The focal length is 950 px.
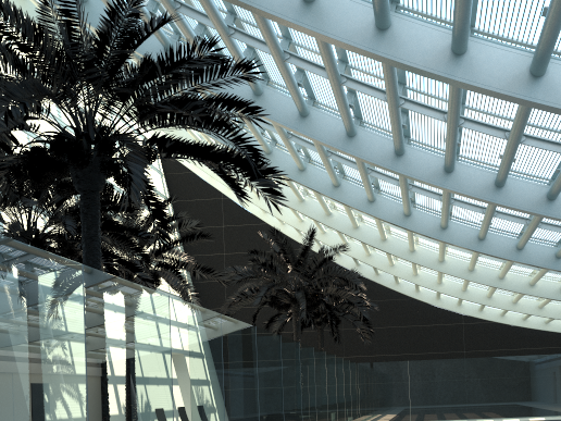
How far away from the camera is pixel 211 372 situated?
1333cm

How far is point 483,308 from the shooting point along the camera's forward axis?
128ft

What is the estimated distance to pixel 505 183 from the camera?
17.0m

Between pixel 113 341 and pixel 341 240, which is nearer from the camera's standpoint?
pixel 113 341

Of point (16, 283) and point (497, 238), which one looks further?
point (497, 238)

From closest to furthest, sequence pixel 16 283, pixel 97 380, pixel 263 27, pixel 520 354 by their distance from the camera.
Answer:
pixel 16 283 → pixel 97 380 → pixel 263 27 → pixel 520 354

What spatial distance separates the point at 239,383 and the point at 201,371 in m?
2.55

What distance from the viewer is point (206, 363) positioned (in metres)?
13.1

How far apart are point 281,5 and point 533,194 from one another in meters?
7.16

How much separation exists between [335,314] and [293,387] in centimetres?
1769

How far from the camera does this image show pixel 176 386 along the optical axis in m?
11.5

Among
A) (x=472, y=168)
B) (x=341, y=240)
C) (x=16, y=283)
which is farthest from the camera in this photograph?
(x=341, y=240)

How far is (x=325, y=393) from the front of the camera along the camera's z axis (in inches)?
1078

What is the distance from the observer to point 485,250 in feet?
75.5

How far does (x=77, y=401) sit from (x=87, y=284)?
44.2 inches

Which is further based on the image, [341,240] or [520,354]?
[520,354]

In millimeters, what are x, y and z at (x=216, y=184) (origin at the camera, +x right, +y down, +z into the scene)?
(-2823, -1090, 43489)

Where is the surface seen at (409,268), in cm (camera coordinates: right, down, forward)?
(482, 215, 3536)

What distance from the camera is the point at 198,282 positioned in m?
43.3

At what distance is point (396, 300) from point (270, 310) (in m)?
5.68

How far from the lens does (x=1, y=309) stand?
276 inches

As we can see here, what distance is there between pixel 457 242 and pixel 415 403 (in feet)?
59.1

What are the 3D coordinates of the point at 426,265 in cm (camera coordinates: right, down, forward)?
(452, 171, 2921)
